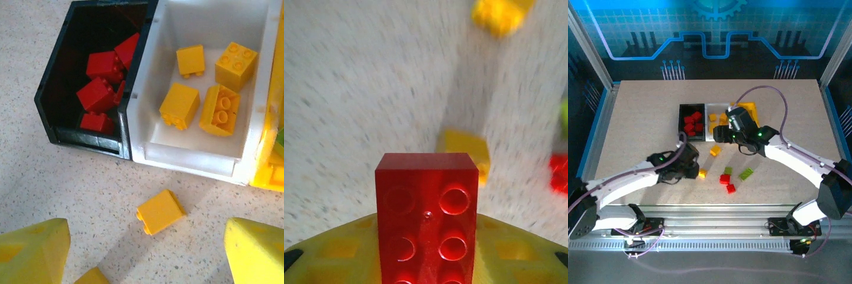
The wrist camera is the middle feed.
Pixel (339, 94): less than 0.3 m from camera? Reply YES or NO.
YES
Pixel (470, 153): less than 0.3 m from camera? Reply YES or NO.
YES
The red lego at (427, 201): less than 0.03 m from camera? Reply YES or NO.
NO
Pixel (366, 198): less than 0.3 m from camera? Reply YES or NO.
YES
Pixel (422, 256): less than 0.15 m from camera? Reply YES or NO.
YES
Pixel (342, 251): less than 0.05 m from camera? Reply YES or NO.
NO
